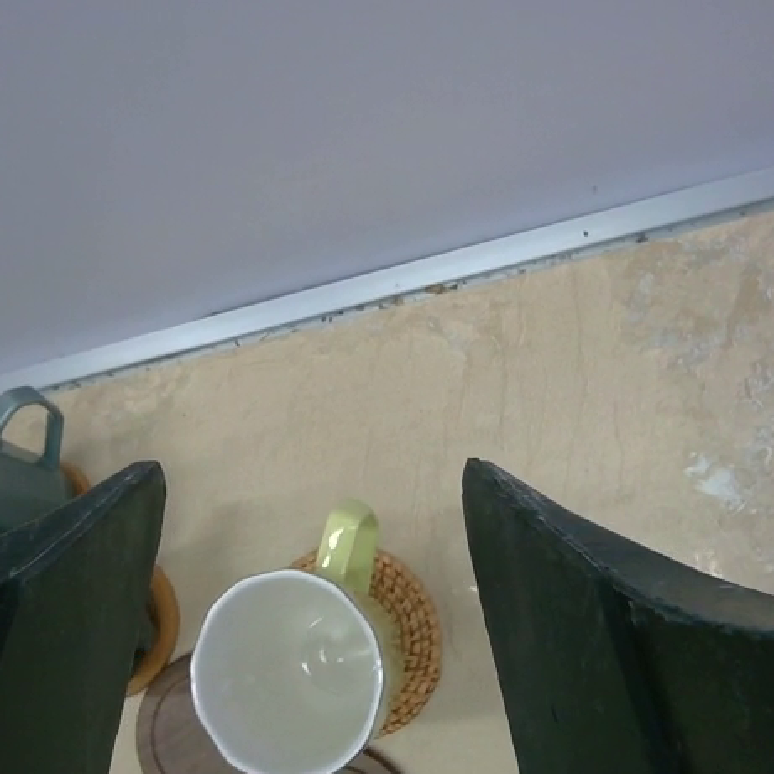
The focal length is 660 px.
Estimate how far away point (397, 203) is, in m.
0.403
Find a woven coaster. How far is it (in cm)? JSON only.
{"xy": [397, 588], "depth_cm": 37.9}
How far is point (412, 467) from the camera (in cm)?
40.2
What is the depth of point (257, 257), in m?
0.437
